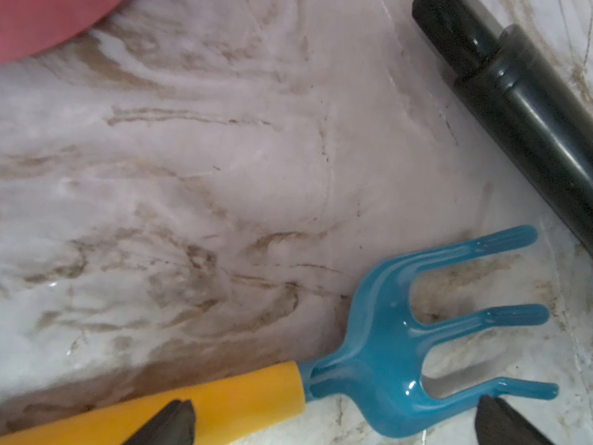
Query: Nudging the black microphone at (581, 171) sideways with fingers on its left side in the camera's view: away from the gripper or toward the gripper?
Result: Away from the gripper.
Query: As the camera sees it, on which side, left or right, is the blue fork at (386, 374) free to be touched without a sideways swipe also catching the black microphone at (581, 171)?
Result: Left.
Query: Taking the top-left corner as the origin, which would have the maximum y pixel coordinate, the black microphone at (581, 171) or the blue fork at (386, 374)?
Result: The blue fork.
